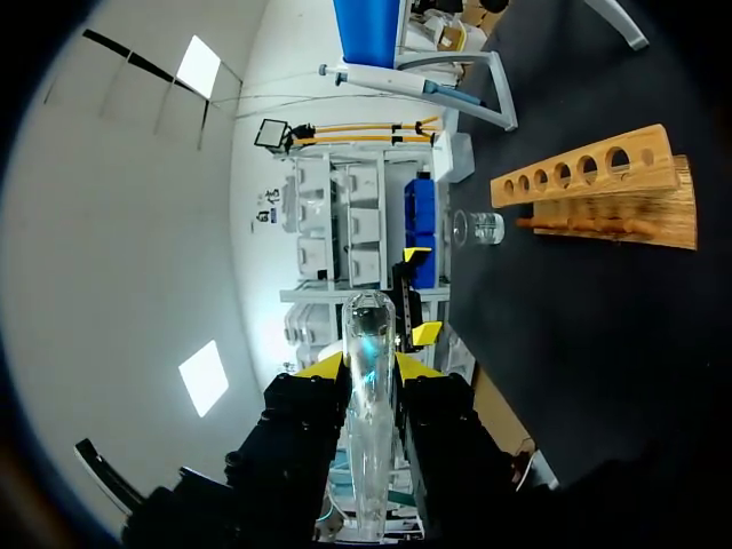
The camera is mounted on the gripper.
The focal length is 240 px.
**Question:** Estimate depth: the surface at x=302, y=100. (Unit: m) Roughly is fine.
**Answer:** Roughly 2.1 meters.

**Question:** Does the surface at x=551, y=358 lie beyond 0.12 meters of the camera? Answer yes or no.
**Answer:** Yes.

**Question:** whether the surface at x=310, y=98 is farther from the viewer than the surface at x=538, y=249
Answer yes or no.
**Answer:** Yes.

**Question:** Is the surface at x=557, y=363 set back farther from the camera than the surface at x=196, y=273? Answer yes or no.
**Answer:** No.

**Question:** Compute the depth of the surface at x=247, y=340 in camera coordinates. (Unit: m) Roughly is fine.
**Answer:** 2.6 meters from the camera.

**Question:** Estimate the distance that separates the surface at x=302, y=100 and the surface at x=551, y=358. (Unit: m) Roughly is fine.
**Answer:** About 2.9 meters, straight-line.

